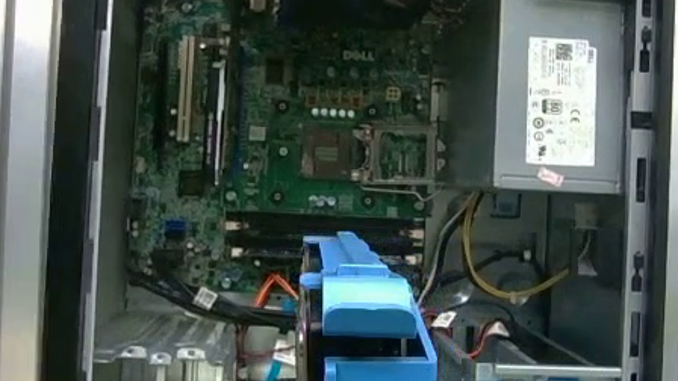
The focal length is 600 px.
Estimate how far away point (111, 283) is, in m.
0.447
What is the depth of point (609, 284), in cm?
36.4
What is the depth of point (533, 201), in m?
0.516
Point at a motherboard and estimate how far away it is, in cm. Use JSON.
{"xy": [280, 135], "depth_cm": 50.0}
